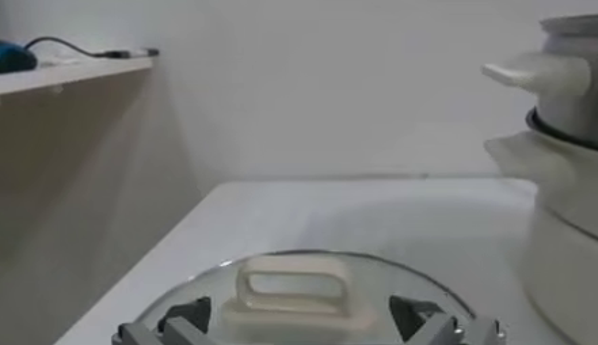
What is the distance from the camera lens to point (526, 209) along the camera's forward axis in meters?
0.548

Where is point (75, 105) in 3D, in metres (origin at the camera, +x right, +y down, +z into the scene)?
(-0.388, -0.116, 0.759)

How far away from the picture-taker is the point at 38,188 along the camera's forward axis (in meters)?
0.817

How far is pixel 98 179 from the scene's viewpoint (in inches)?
31.15

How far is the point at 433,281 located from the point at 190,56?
50.6 centimetres

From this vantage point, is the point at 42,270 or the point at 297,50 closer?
the point at 297,50

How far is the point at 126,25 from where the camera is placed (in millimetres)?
710

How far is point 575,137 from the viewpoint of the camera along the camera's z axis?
11.48 inches

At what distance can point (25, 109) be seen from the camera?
2.548 ft

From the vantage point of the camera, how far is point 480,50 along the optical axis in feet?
2.070

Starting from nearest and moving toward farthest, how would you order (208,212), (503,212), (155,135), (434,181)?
1. (503,212)
2. (208,212)
3. (434,181)
4. (155,135)

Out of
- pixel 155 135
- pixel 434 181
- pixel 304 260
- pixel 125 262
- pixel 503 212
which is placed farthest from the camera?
pixel 125 262

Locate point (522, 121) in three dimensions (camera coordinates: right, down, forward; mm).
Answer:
(315, -71, 646)

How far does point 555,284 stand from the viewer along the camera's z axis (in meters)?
0.323

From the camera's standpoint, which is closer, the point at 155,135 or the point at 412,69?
the point at 412,69

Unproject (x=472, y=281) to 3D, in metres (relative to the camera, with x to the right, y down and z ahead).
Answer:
(0.158, 0.100, 0.407)

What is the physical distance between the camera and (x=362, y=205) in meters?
0.599

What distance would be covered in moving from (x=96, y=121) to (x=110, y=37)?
0.471ft

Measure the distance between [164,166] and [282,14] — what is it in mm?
317

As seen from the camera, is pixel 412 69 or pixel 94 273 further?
pixel 94 273

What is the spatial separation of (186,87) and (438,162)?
0.412 m

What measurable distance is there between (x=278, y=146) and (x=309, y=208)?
156mm

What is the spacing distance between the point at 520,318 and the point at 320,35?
0.464m
